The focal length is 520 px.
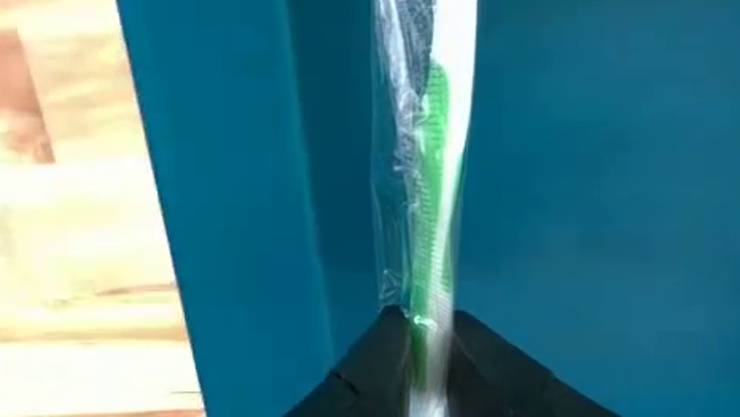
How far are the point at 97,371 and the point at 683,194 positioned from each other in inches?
7.67

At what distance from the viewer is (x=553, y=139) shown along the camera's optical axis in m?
0.140

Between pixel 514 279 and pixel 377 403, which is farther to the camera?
pixel 514 279

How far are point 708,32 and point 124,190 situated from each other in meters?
0.167

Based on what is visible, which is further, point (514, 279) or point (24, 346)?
point (24, 346)

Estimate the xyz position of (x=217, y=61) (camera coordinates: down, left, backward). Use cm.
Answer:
(-4.1, 4.2, -14.6)

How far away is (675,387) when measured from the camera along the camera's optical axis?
153 millimetres

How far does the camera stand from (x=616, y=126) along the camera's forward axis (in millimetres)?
137

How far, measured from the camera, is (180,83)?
14.8 centimetres

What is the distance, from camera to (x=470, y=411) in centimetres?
8.0

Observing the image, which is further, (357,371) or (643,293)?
(643,293)

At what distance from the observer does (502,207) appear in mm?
146

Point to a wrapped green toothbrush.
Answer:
(425,156)

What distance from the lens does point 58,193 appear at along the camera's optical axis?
161mm

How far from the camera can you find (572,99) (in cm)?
13.7

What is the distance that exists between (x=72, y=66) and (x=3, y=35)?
2.1 centimetres

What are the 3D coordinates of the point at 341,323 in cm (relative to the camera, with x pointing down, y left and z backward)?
(3.6, 0.9, -16.1)

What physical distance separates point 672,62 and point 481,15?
50mm
